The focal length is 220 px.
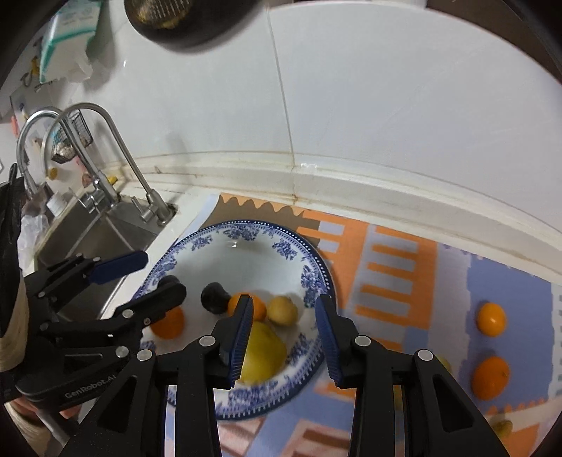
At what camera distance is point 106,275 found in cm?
12.7

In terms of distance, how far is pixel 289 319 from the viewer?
17.0 cm

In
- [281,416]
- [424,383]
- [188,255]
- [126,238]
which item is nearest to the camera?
[424,383]

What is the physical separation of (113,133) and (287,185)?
0.880 ft

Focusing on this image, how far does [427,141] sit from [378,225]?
113mm

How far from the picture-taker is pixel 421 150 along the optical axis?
179mm

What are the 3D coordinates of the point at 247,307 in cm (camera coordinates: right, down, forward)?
(-1.9, 3.3, 10.6)

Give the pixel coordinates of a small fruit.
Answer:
(504, 426)

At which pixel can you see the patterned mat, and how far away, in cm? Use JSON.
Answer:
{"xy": [397, 266], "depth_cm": 20.0}

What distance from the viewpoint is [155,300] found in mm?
112

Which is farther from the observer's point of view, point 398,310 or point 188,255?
point 188,255

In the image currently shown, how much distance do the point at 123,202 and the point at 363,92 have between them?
0.547 metres

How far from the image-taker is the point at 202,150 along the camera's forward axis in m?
0.310

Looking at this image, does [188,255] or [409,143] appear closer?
[409,143]

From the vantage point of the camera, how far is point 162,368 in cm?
6.1

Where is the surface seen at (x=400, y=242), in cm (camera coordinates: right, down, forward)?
(12.8, 0.1, 21.5)

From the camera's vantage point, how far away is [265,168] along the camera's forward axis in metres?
0.277

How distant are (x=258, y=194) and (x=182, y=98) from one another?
19.1cm

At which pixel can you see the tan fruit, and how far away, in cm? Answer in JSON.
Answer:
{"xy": [282, 309], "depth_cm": 16.9}

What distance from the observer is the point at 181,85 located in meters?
0.220
